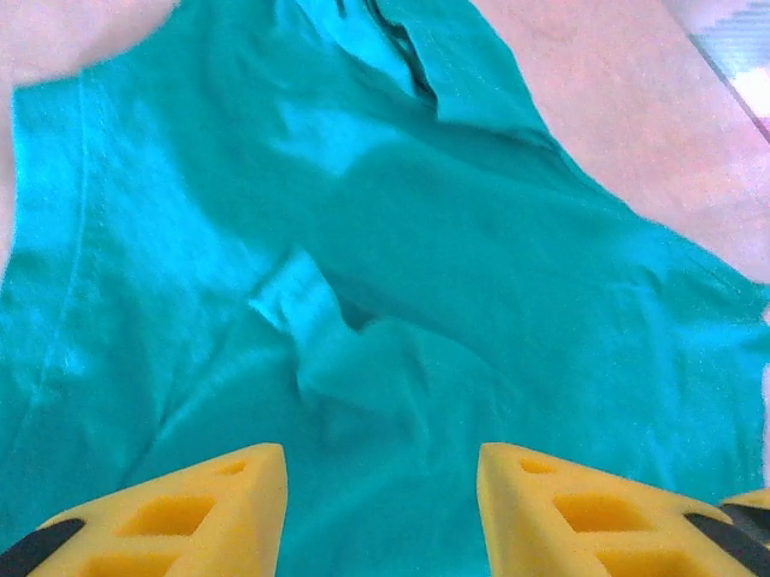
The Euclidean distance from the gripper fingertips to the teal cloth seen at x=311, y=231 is 118 mm.
